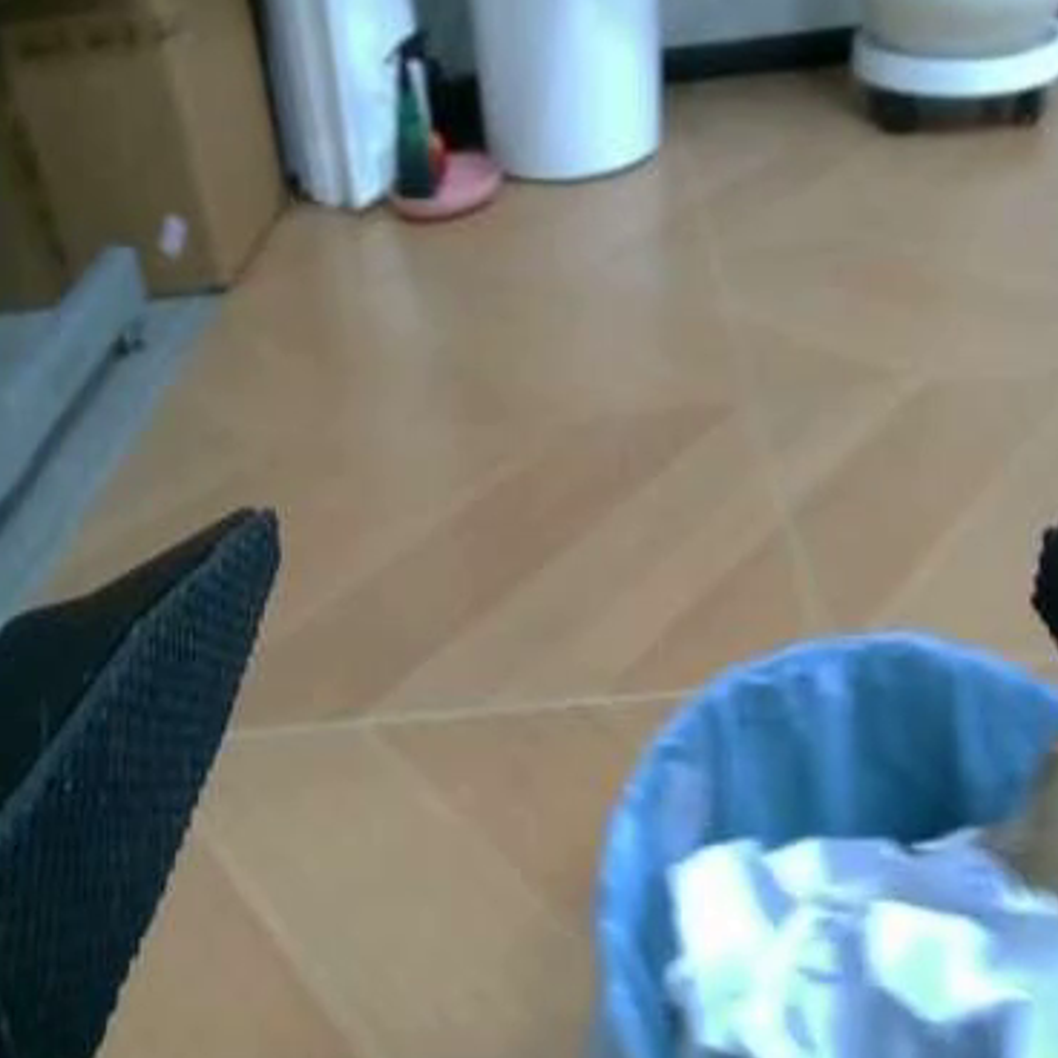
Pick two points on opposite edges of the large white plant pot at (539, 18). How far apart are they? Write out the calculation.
Physical size: about 34.0 cm
Edge pixels: (474, 23), (660, 10)
Size in the image = sqrt((660 - 474)^2 + (23 - 10)^2) = 186 px
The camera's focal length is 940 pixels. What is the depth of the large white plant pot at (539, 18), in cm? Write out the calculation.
Depth = focal length * physical size / size in the image = 940 * 34.0 / 186 = 171.8 cm
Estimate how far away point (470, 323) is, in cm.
135.5
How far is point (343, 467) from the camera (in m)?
1.115
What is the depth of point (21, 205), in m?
1.475
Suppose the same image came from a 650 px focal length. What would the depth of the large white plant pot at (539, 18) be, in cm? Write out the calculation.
Depth = focal length * physical size / size in the image = 650 * 34.0 / 186 = 118.8 cm
